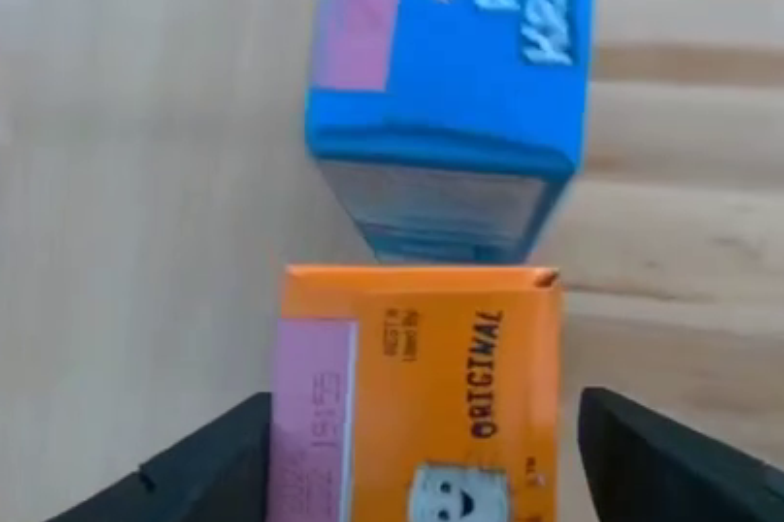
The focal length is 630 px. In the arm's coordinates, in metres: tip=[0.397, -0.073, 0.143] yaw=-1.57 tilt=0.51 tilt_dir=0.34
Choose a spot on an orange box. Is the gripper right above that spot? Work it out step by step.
Orange box: pixel (416, 464)
Where the gripper would land: (439, 415)
Gap right in the image ≈ -0.001 m
Gap up in the image ≈ -0.005 m
Image right, in the arm's axes = (cos(yaw), sin(yaw)) = (cos(-1.57), sin(-1.57)) = (0.001, -1.000)
Image up, in the arm's axes = (-sin(yaw), cos(yaw)) = (1.000, 0.001)
Move = gap right · image right + gap up · image up = -0.001 · (0.001, -1.000) + (-0.005) · (1.000, 0.001) = (-0.005, 0.001) m
New position = tip + move = (0.397, -0.073) + (-0.005, 0.001) = (0.392, -0.072) m
Length of the move = √((-0.005)² + 0.001²) = 0.005 m
Lined up (within 0.02 m)? 0.005 < 0.02, so yes
